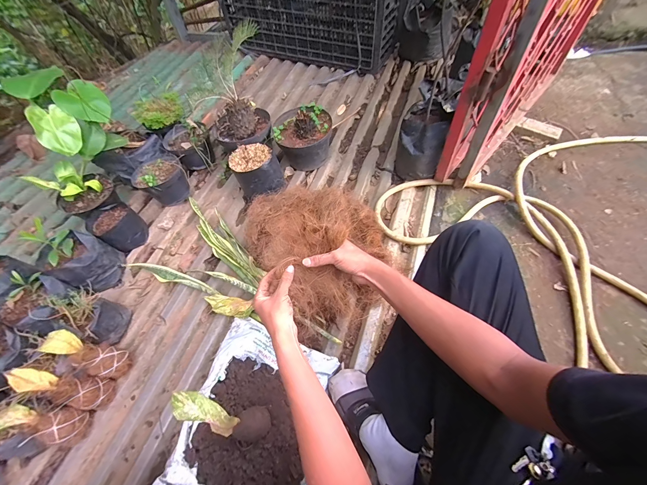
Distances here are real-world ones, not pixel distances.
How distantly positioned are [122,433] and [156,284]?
0.389 meters

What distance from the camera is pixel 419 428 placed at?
0.478 meters

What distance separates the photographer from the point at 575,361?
2.198 feet

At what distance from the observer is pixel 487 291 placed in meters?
0.419

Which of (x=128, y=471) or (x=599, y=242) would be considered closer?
(x=128, y=471)

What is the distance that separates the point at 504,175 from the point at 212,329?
1.100 m

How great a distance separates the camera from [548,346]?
0.688 meters

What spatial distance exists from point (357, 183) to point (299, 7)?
3.132 ft

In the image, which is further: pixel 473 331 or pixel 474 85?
pixel 474 85

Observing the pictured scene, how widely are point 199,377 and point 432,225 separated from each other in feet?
2.617

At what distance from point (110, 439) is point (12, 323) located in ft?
1.240

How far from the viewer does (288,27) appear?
140.2cm

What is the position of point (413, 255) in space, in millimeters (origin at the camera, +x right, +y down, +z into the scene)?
(270, 38, 851)

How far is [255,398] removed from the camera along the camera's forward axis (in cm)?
64.0

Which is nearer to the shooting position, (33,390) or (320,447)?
(320,447)

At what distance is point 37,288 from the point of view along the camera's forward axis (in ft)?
2.527

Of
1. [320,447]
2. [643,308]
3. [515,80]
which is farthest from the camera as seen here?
[515,80]

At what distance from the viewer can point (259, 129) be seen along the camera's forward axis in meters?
1.045

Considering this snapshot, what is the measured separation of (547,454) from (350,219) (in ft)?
1.975

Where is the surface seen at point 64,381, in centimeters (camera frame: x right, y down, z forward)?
(-59.1, 31.8, 64.4)

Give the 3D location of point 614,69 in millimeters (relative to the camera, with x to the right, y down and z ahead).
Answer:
(1427, -850, 1383)

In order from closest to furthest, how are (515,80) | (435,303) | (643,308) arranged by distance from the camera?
(435,303)
(643,308)
(515,80)

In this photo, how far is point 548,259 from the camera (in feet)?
2.647
